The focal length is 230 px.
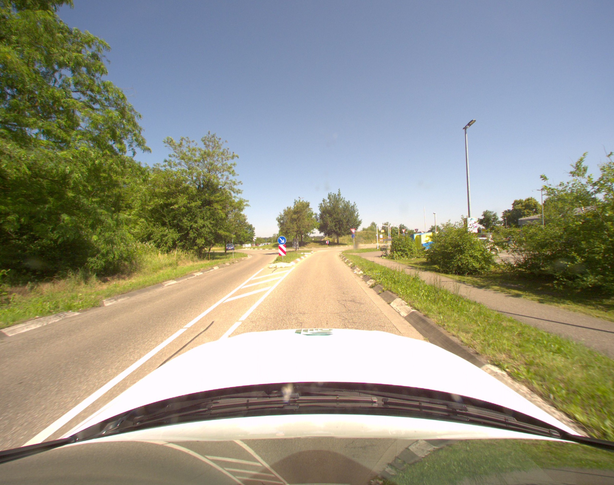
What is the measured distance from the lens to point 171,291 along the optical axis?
8.29 m

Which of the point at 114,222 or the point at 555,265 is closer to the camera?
the point at 555,265

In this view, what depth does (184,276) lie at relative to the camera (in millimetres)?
11733

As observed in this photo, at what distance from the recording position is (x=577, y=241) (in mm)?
7154

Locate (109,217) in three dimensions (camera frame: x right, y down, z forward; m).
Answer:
(-7.75, -0.98, 9.20)

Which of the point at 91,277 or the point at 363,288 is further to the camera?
the point at 91,277

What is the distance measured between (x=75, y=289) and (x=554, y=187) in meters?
16.1

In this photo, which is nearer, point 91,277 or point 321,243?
point 91,277

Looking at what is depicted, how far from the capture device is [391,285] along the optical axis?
260 inches

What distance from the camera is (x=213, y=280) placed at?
10.3 metres

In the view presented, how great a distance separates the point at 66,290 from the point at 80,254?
464 cm

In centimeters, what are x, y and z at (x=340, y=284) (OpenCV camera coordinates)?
(119, 146, 812)

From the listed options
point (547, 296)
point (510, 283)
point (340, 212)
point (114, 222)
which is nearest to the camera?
point (547, 296)

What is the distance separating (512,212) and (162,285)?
88.5 m

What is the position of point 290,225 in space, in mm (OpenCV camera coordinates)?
(-2015, -2108, 28946)

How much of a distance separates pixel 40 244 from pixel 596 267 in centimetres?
2040

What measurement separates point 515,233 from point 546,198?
107 inches

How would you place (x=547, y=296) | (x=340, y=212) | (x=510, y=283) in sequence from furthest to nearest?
1. (x=340, y=212)
2. (x=510, y=283)
3. (x=547, y=296)

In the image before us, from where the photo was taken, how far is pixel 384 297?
6.17 m

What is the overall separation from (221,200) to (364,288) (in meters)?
21.1

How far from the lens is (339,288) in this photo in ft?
24.1

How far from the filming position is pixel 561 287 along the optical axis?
7.49m

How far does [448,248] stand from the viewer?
1186 cm
